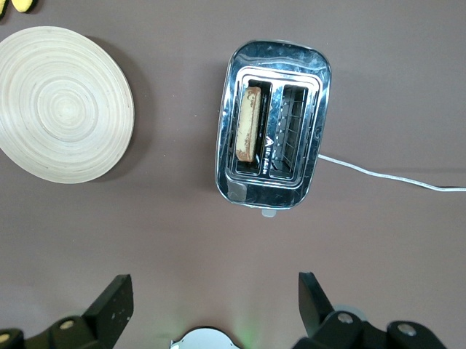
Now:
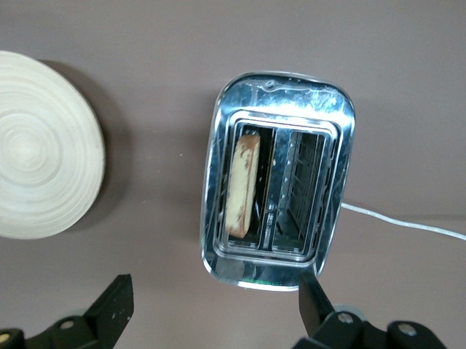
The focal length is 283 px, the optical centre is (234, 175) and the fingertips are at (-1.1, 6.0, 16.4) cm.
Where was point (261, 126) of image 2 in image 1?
[262, 80]
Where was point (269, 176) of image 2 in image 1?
[268, 119]
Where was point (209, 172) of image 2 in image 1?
[223, 114]
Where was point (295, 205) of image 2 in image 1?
[288, 153]
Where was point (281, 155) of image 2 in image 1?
[276, 102]
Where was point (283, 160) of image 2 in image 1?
[278, 106]
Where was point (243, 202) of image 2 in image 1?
[249, 130]
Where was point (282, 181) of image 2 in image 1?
[277, 122]
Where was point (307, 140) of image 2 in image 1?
[298, 99]
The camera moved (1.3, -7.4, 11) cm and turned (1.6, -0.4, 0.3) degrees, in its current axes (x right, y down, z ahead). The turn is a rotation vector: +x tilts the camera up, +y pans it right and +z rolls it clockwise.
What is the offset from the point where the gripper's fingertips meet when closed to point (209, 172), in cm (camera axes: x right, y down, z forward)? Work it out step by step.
In image 1: (223, 114)
Lens distortion: small
Corrected for the turn = (223, 114) rotated by (-1.6, 0.4, -0.3) degrees = (225, 122)
Disparity in y = 122 − 172 = -50 px
Pixels from centre = 122 − 175 = -53 px
Depth = (focal length × move down − pixels from centre × move ahead) / disparity = (283 × (-7.4) − (-53) × 11) / (-50) = (-2094.2 − (-583)) / (-50) = -1511.2 / (-50) = 30.2 cm
Right of the camera = (x − centre x) × depth / focal length = (209 − 234) × 30.2 / 283 = -2.7 cm
Down from the camera = (y − centre y) × depth / focal length = (172 − 175) × 30.2 / 283 = -0.3 cm
From the fingertips = (right, down, depth) − fingertips = (-2.7, -0.3, 30.2) − (-1.1, 6.0, 16.4) = (-1.6, -6.3, 13.8) cm
Between the fingers? no
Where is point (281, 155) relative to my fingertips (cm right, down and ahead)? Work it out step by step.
In image 1: (276, 102)
Lens distortion: small
Corrected for the turn = (276, 102) rotated by (-1.6, 0.4, -0.3) degrees = (277, 110)
Disparity in y = 110 − 155 = -45 px
Pixels from centre = 110 − 175 = -65 px
Depth = (focal length × move down − pixels from centre × move ahead) / disparity = (283 × (-7.4) − (-65) × 11) / (-45) = (-2094.2 − (-715)) / (-45) = -1379.2 / (-45) = 30.6 cm
Right of the camera = (x − centre x) × depth / focal length = (281 − 234) × 30.6 / 283 = 5.1 cm
Down from the camera = (y − centre y) × depth / focal length = (155 − 175) × 30.6 / 283 = -2.2 cm
From the fingertips = (right, down, depth) − fingertips = (5.1, -2.2, 30.6) − (-1.1, 6.0, 16.4) = (6.2, -8.2, 14.2) cm
Between the fingers? no
